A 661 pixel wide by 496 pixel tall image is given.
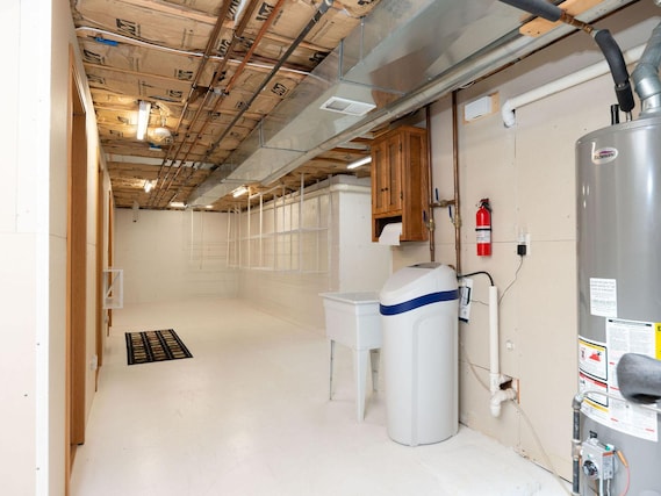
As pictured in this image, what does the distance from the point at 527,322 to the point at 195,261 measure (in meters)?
9.95

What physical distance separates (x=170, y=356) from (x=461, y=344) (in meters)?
3.65

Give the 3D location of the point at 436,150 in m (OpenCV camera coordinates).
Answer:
(0.81, -0.75, 3.14)

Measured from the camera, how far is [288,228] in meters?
7.84

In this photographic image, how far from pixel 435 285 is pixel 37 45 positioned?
226 centimetres

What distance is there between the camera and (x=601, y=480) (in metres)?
1.33

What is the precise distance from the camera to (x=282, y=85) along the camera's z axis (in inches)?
125

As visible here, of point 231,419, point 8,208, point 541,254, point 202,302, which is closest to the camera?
point 8,208

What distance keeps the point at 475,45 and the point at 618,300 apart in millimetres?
1301

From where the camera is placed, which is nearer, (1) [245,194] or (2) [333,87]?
(2) [333,87]

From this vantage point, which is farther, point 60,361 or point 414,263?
point 414,263

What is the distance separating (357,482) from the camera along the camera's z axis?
2213 millimetres

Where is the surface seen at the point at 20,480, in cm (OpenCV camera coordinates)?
(-110, 82, 151)

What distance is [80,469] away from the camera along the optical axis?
94.1 inches

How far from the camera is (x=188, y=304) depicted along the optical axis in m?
9.86

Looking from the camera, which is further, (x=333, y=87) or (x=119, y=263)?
(x=119, y=263)

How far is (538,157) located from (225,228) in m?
9.97

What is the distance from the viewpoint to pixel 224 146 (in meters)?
4.98

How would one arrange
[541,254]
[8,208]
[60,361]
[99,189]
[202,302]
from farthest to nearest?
[202,302] → [99,189] → [541,254] → [60,361] → [8,208]

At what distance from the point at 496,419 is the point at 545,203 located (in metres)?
1.41

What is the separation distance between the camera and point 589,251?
1423 millimetres

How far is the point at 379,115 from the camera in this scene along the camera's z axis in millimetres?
2858

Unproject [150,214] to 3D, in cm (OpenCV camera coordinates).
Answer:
(-463, -87, 1084)
